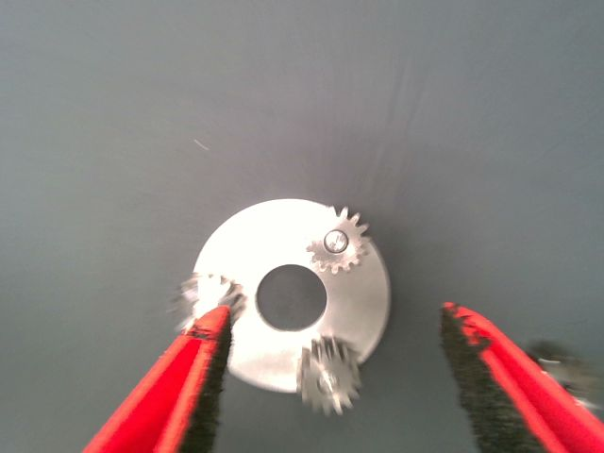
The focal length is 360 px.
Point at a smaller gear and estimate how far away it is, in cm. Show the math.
Position in the image: (327, 373)
Endpoints: (329, 337), (329, 413)
Size in the image = 413 - 337 = 76 px
Real size ≈ 4.6 cm
Distance = focal length * real size / size in the image = 360 * 4.6 / 76 = 21.8 cm
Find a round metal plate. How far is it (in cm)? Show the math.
Position in the image: (267, 236)
Endpoints: (243, 309), (381, 261)
Size in the image = sqrt((381 - 243)^2 + (309 - 261)^2) = 146 px
Real size ≈ 10.0 cm
Distance = focal length * real size / size in the image = 360 * 10.0 / 146 = 24.7 cm
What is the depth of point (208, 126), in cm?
24.2
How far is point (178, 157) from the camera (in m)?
0.243
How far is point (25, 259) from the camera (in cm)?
24.2
